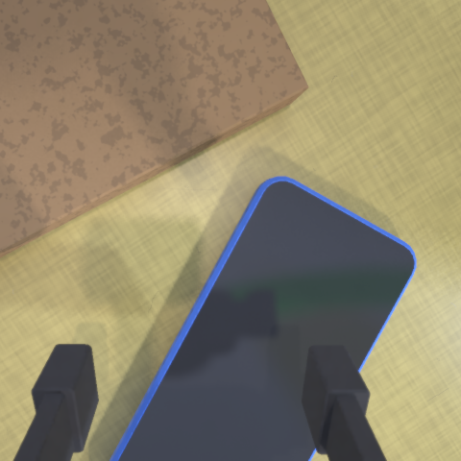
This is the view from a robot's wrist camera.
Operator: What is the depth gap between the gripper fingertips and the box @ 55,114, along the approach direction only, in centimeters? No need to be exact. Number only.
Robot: 4
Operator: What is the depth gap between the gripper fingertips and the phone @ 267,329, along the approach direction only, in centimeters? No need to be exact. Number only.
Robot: 3
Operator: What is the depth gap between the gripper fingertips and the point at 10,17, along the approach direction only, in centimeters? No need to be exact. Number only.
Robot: 5
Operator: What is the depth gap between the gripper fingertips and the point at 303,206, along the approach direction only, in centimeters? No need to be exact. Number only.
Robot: 5
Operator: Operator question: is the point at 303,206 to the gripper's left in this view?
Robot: nope
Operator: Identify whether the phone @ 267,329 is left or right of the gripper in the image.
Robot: right
